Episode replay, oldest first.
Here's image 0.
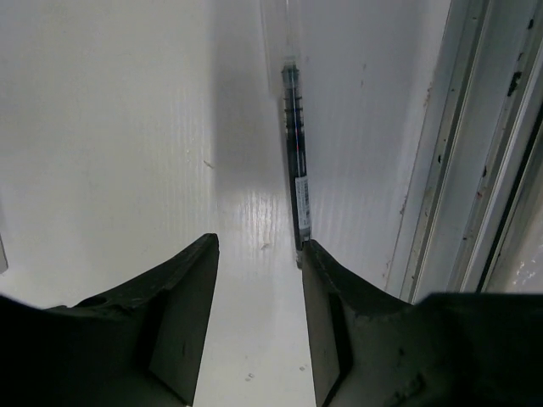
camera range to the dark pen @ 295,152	16.9 cm
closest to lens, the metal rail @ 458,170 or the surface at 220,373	the metal rail @ 458,170
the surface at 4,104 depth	17.5 cm
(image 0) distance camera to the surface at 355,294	8.2 cm
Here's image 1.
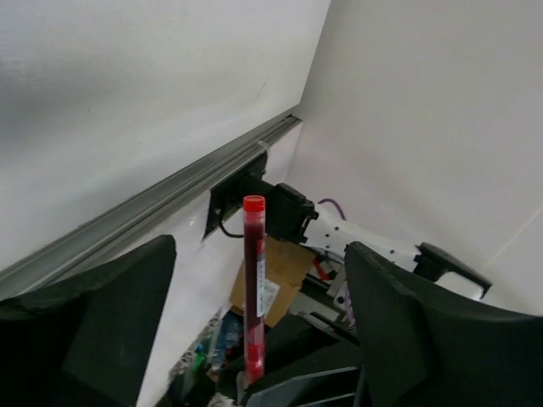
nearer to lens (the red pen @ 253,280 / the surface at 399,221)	the red pen @ 253,280
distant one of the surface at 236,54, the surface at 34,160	the surface at 236,54
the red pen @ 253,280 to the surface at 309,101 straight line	67.4 cm
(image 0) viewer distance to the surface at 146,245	20.5 cm
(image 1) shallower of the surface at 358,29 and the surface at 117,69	the surface at 117,69
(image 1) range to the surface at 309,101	79.2 cm
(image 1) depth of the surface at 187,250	54.4 cm
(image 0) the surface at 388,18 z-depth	14.8 cm
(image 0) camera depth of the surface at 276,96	16.4 cm
